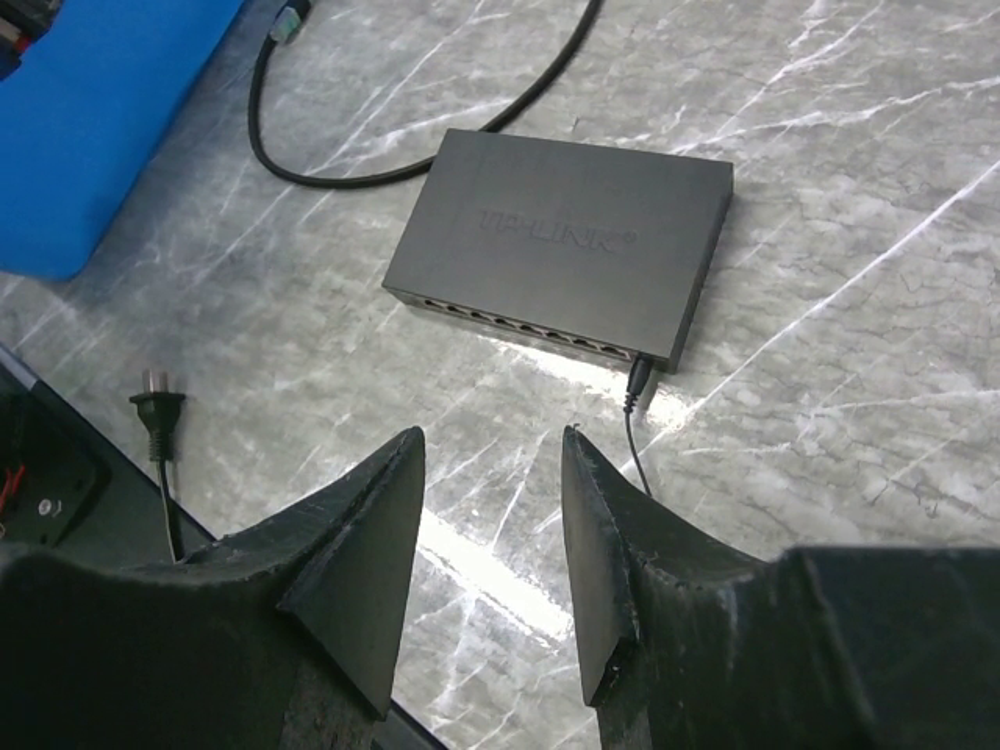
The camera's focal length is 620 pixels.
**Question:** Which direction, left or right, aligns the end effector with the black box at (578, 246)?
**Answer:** right

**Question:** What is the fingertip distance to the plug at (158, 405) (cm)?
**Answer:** roughly 30.7 cm

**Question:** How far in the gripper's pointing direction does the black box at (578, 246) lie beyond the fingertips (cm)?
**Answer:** roughly 15.7 cm

